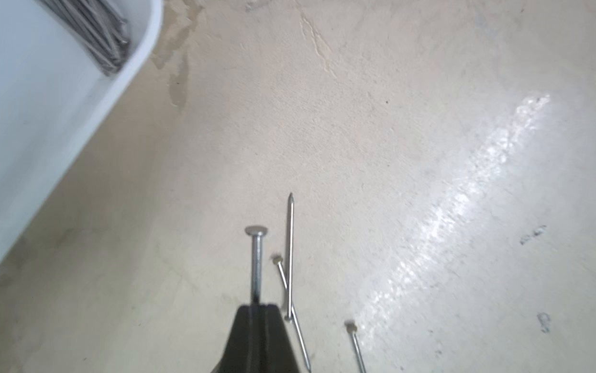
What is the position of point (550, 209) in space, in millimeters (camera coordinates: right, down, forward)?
(144, 10, 206)

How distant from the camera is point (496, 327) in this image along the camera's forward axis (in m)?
0.219

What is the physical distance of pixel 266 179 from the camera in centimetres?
20.5

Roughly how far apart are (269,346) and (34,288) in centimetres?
23.2

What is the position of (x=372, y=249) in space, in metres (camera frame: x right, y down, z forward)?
(0.045, 0.035, 0.212)

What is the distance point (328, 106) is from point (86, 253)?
18.8 centimetres

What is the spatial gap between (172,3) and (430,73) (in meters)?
0.164

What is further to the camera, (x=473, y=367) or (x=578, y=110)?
(x=473, y=367)

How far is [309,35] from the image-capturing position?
189mm

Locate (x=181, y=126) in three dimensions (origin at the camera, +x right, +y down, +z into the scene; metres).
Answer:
(-0.076, -0.037, 0.199)

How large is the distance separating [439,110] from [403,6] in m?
0.061

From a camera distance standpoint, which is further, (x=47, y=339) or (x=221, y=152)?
(x=47, y=339)

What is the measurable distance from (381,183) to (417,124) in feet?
0.129

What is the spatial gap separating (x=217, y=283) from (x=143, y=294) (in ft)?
0.173

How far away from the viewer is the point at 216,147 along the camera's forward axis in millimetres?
202

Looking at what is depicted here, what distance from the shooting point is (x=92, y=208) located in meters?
0.210

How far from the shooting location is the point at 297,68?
0.631 ft

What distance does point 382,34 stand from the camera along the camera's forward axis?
18.9 cm

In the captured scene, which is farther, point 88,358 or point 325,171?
point 88,358

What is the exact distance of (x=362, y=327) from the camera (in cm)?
22.1

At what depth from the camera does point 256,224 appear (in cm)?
21.0
